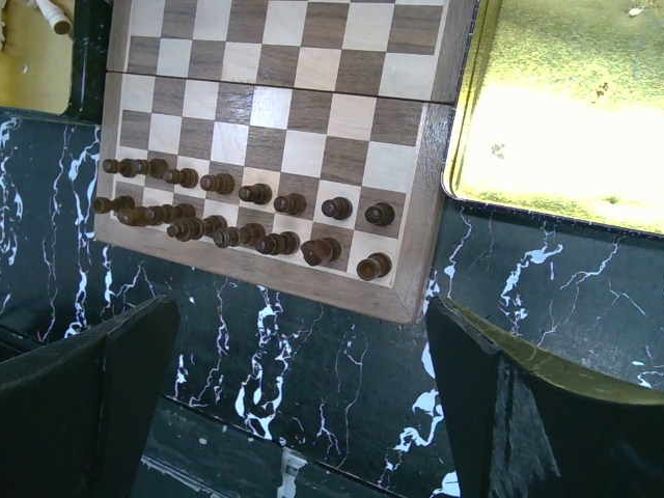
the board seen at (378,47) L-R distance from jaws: Right 1.8 inches
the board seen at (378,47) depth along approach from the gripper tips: 8.0 inches
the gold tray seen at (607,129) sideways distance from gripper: Right 7.1 inches
